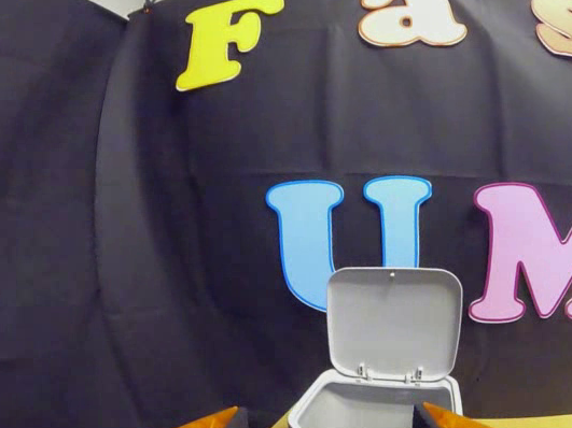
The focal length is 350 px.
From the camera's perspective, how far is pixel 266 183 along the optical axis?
2.461 ft

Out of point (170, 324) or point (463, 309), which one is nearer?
point (463, 309)

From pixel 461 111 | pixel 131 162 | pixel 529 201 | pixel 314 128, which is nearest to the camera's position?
pixel 529 201

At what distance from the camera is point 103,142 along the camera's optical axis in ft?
2.585

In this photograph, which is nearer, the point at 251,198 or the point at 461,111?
the point at 461,111

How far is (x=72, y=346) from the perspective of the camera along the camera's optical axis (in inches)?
25.91

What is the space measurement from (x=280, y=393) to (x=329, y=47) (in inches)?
38.11

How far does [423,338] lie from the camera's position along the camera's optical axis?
44.2 centimetres

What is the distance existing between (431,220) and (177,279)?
632 millimetres

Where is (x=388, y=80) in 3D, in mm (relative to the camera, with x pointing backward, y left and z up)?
(-660, -206, 329)

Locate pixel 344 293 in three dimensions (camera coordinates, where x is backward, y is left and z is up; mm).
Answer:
(-478, -83, -129)

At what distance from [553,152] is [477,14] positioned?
0.402 m

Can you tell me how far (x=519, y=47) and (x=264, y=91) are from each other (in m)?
0.590

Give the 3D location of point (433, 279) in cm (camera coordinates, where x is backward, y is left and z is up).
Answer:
(-43.1, -20.1, -9.8)

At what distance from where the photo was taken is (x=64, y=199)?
707 mm

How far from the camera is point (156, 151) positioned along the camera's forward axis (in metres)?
0.841

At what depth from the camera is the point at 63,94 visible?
0.699 m

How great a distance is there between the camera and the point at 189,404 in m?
0.816

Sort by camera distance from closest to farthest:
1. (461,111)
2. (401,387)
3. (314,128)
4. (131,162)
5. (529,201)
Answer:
1. (401,387)
2. (529,201)
3. (461,111)
4. (314,128)
5. (131,162)

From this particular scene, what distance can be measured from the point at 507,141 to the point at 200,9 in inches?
34.92

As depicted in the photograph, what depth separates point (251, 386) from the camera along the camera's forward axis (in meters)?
0.816

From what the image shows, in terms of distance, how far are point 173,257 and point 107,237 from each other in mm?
185
